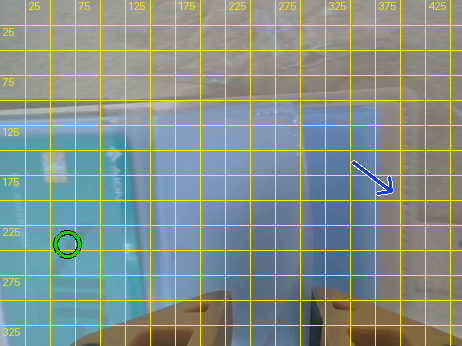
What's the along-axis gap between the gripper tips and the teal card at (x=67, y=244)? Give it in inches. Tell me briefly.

Around 1.3 inches to go.

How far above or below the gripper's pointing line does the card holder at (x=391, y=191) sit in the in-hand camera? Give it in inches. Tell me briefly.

Just 0.8 inches up.

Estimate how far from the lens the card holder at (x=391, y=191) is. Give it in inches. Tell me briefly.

4.2 inches from the camera.

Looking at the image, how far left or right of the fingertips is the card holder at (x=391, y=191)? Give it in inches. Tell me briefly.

Roughly 1.4 inches to the right for the card holder at (x=391, y=191).

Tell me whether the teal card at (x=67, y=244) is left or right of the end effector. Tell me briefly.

Left, no doubt.

